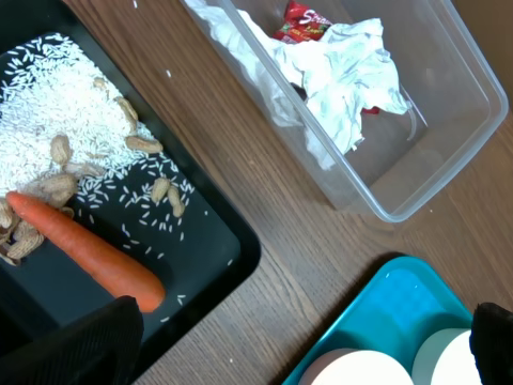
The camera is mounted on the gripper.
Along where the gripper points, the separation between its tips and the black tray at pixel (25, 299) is 12.9 cm.
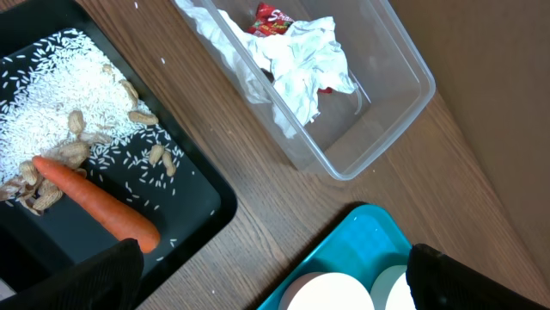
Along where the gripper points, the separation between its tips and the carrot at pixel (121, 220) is 13.9 cm.
